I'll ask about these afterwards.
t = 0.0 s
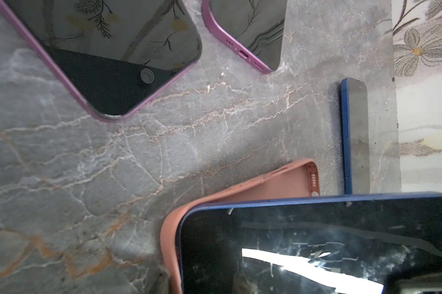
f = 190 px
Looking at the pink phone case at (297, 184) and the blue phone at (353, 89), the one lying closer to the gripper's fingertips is the pink phone case.
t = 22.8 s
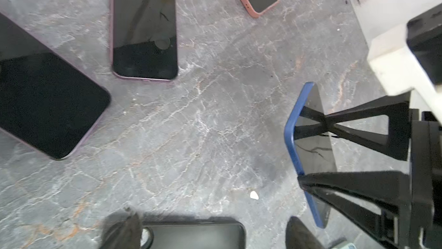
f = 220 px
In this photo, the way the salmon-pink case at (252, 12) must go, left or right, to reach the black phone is left.
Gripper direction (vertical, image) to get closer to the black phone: up.
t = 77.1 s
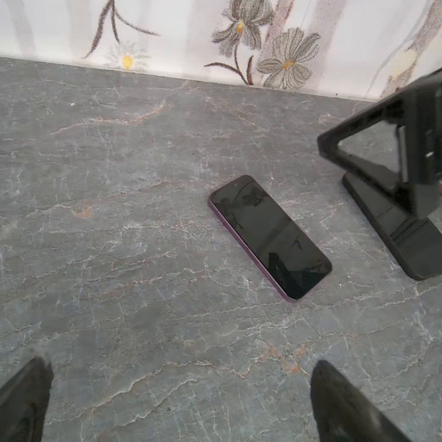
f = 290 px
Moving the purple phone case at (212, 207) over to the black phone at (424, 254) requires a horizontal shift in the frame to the right.
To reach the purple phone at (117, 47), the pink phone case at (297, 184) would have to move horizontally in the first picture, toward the left.
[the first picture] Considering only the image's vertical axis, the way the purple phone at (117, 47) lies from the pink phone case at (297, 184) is up.
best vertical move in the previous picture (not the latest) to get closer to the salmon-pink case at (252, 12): up
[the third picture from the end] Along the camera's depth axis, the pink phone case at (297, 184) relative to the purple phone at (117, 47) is farther.
